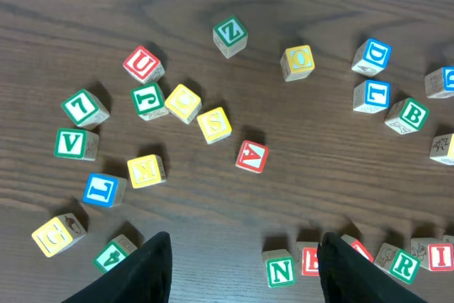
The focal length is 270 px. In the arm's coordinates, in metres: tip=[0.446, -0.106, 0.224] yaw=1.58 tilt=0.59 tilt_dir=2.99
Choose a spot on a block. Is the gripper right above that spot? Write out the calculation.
Block: pixel (59, 234)
Going straight down, the gripper lands at: (220, 204)
Error right in the picture ≈ -0.164 m
Error up in the picture ≈ -0.028 m
Picture right, in the arm's axes = (cos(yaw), sin(yaw)) = (cos(1.58), sin(1.58)) = (-0.009, 1.000)
Picture up, in the arm's axes = (-sin(yaw), cos(yaw)) = (-1.000, -0.009)
Move = error right * picture right + error up * picture up = -0.164 * (-0.009, 1.000) + (-0.028) * (-1.000, -0.009) = (0.029, -0.164) m
Goal = tip + move = (0.446, -0.106) + (0.029, -0.164) = (0.475, -0.270) m
Distance to move = sqrt(0.029^2 + (-0.164)^2) = 0.167 m
Lined up (within 0.02 m)? 0.167 >= 0.02, so no
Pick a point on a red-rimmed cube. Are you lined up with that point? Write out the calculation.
Red-rimmed cube: pixel (251, 160)
Going straight down, the gripper lands at: (220, 204)
Error right in the picture ≈ 0.031 m
Error up in the picture ≈ 0.050 m
Picture right, in the arm's axes = (cos(yaw), sin(yaw)) = (cos(1.58), sin(1.58)) = (-0.009, 1.000)
Picture up, in the arm's axes = (-sin(yaw), cos(yaw)) = (-1.000, -0.009)
Move = error right * picture right + error up * picture up = 0.031 * (-0.009, 1.000) + 0.050 * (-1.000, -0.009) = (-0.050, 0.031) m
Goal = tip + move = (0.446, -0.106) + (-0.050, 0.031) = (0.396, -0.075) m
Distance to move = sqrt((-0.050)^2 + 0.031^2) = 0.059 m
Lined up (within 0.02 m)? 0.059 >= 0.02, so no
